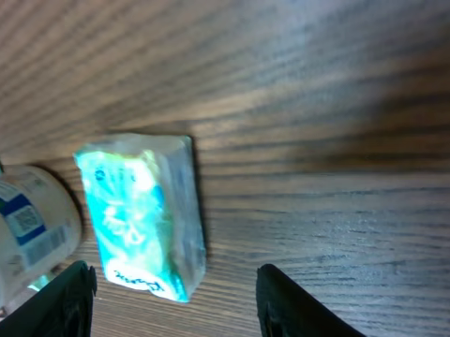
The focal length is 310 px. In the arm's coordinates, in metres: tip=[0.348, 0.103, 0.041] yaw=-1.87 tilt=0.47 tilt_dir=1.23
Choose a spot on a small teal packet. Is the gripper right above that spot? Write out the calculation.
Small teal packet: at (142, 220)
Where the gripper would land: (233, 205)
Offset right in the picture ≈ -0.028 m
Offset up in the picture ≈ 0.000 m
Picture right, in the arm's axes = (cos(yaw), sin(yaw)) = (cos(-1.87), sin(-1.87)) = (-0.295, -0.956)
Picture up, in the arm's axes = (-sin(yaw), cos(yaw)) = (0.956, -0.295)
Move = offset right × picture right + offset up × picture up = -0.028 × (-0.295, -0.956) + 0.000 × (0.956, -0.295) = (0.008, 0.027) m
New position = tip + move = (0.348, 0.103) + (0.008, 0.027) = (0.356, 0.130) m
Length of the move = √(0.008² + 0.027²) = 0.028 m
Lined up (within 0.02 m)? 0.028 ≥ 0.02, so no
